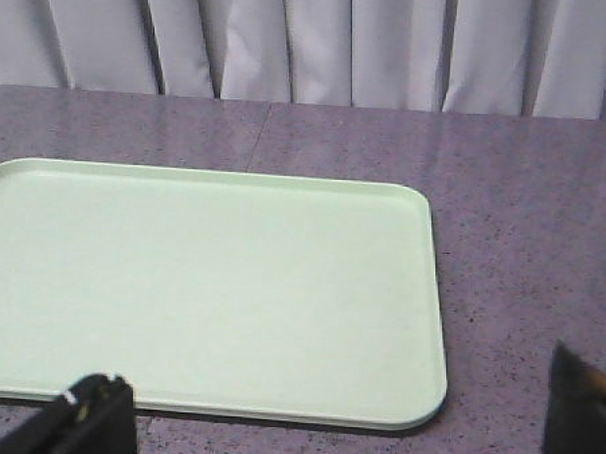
direct distance the spot at pixel column 605, row 160–the light-green tray at column 174, row 285 = 17.6 in
range to the light-green tray at column 174, row 285 = 18.1 in
Distance (the spot at pixel column 587, row 345, the spot at pixel column 39, row 204) = 17.0 in
